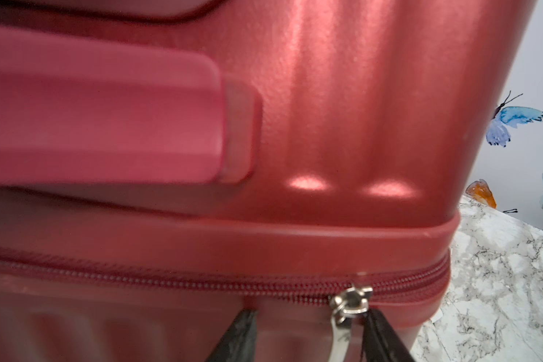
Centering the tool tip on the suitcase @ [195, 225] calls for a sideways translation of 3.6 cm left.
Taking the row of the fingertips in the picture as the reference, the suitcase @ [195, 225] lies above it.
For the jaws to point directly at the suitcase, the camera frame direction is up.
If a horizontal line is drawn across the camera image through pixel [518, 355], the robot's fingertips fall above it.
